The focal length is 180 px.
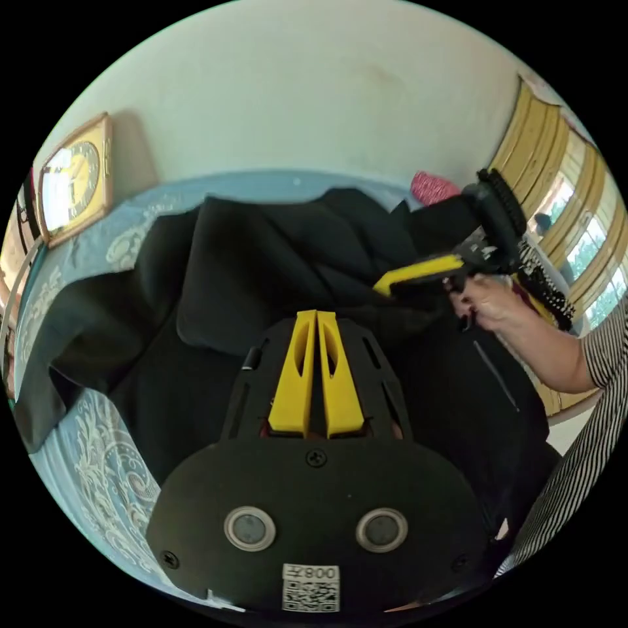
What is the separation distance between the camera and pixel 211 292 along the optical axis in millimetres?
192

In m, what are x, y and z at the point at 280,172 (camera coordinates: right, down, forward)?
(-0.134, -0.568, 0.566)

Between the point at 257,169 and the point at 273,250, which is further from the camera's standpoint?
the point at 257,169

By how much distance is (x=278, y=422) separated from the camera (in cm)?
6.1

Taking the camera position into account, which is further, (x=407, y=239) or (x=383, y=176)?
(x=383, y=176)

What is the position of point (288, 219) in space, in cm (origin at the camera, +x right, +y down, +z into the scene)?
(-4.8, -17.5, 29.2)

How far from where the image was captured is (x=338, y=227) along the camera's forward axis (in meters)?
0.310

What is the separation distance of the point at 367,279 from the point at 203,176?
70.1 cm

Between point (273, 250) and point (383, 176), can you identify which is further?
point (383, 176)

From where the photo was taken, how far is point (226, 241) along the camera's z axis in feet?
0.727

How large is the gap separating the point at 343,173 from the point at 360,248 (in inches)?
27.59

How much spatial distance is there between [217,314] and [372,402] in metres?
0.181

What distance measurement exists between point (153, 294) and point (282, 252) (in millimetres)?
209

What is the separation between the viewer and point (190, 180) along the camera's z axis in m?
0.444

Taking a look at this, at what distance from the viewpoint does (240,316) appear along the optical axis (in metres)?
0.185

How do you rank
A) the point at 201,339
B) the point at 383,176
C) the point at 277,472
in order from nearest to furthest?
the point at 277,472
the point at 201,339
the point at 383,176

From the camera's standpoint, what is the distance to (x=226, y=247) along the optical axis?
0.711 ft

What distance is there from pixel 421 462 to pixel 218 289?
0.740 ft

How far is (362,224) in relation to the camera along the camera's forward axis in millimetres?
349

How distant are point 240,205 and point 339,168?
0.698 metres

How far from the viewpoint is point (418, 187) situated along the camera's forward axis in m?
0.720

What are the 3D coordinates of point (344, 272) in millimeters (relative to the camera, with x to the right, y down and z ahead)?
(46, -76, 286)

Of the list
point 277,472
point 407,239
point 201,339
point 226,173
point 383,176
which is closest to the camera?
point 277,472
